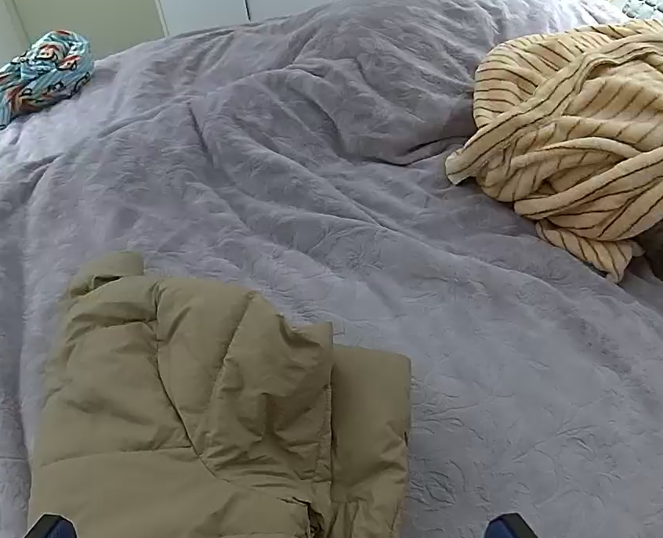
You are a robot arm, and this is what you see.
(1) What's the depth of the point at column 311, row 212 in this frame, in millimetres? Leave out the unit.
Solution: 636
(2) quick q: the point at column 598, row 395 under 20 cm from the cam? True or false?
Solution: False
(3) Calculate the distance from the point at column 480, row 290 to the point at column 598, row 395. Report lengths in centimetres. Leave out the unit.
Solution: 18.0
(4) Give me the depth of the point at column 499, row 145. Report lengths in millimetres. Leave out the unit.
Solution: 588
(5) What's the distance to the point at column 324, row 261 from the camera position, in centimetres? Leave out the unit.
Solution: 59.2
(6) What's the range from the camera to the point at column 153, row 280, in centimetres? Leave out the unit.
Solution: 39.7
